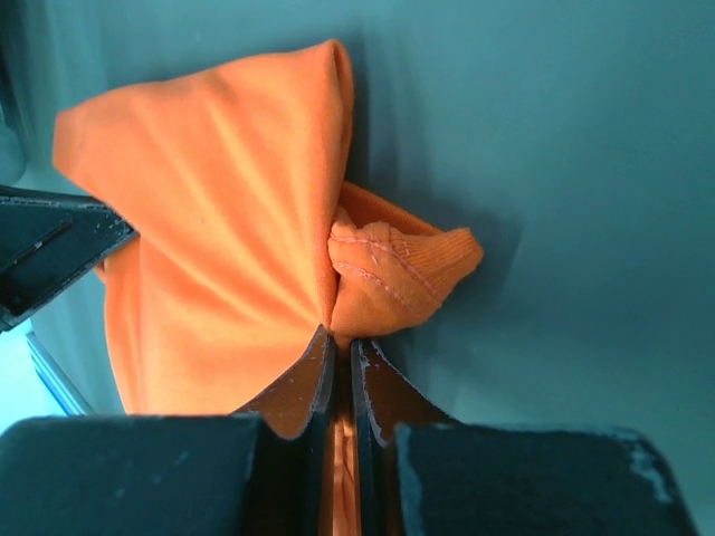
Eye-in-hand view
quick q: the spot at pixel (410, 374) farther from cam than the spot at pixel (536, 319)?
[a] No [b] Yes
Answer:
b
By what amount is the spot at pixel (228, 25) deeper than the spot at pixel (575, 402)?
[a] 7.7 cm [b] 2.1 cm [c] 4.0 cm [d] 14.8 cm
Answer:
c
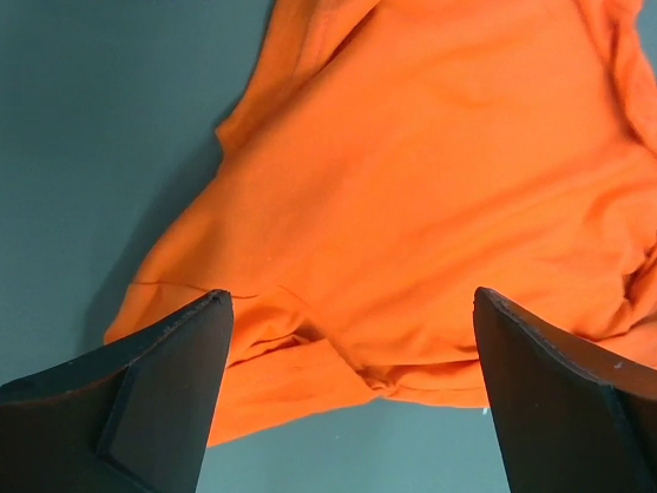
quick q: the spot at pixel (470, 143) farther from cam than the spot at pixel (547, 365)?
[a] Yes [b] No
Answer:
a
